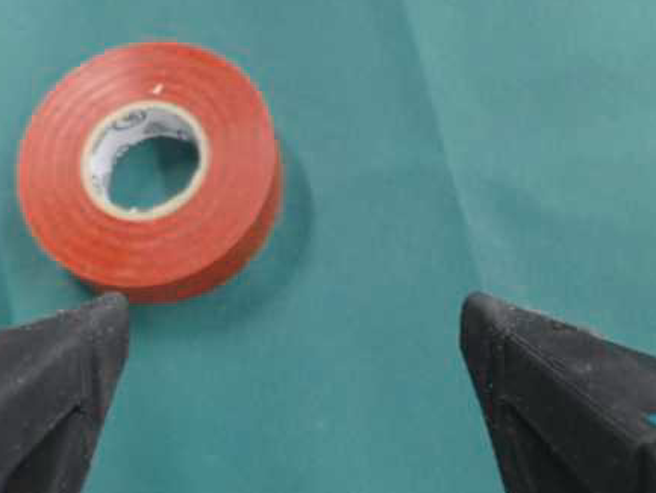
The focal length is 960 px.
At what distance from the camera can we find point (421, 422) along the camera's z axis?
0.844 ft

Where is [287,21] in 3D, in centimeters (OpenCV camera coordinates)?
(-1.3, -7.0, 30.2)

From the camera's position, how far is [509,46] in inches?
11.57

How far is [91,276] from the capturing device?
0.258 meters

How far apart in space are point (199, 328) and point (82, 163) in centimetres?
5.7

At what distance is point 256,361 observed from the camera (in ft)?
0.872

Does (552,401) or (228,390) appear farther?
(228,390)

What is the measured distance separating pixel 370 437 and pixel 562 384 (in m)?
0.143

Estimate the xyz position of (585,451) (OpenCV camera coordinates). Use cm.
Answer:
(3.0, 2.4, 11.3)

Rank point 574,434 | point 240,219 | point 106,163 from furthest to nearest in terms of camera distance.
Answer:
point 106,163
point 240,219
point 574,434

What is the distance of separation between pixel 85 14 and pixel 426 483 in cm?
18.0

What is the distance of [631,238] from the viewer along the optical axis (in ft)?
0.889

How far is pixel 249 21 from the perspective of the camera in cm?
30.3

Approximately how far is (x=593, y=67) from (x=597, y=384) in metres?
0.194

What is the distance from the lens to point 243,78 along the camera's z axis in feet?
0.896

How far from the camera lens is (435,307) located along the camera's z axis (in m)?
0.268

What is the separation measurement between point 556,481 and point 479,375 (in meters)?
0.024

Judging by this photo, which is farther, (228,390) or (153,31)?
(153,31)

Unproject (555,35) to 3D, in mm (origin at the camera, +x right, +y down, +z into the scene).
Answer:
(67, -63, 294)

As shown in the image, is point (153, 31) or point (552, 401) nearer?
point (552, 401)

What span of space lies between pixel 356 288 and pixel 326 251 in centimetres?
1.4

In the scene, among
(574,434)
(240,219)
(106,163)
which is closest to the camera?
(574,434)

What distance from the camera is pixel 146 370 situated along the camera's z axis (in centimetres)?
26.7
